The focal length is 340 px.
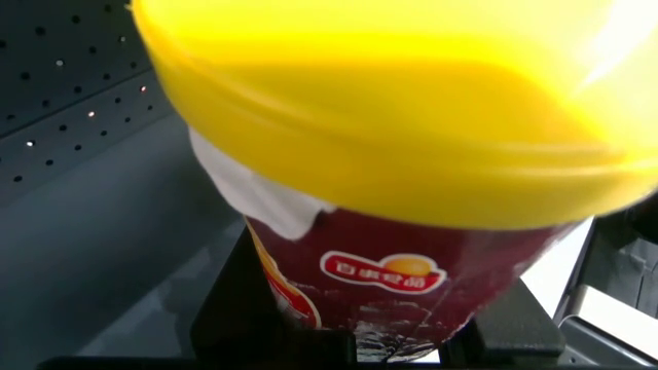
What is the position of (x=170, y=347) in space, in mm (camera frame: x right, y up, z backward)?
(-106, -106, -222)

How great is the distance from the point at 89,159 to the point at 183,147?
0.269 ft

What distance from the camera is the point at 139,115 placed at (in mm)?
330

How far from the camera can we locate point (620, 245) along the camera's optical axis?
16.42 inches

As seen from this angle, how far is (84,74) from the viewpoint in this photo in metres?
0.275

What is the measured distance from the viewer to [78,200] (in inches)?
10.98

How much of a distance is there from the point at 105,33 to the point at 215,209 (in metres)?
0.169

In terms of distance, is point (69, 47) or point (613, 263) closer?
point (69, 47)

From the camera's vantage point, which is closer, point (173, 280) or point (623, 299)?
point (173, 280)

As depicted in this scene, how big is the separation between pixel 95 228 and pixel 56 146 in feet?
0.275

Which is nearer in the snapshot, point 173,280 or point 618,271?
point 173,280

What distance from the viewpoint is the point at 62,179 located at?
0.952ft

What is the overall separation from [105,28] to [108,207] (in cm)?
14.6

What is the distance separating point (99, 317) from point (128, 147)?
0.536ft

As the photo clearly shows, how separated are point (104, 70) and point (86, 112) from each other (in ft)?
0.131

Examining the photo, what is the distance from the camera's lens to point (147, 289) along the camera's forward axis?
244 mm

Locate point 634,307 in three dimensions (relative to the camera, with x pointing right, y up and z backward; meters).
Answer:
(0.336, -0.131, -0.367)

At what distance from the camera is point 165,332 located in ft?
0.746

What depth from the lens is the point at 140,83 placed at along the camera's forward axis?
31.6cm

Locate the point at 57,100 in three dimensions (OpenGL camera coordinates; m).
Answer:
(-0.219, 0.071, -0.269)

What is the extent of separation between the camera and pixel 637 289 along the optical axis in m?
0.379
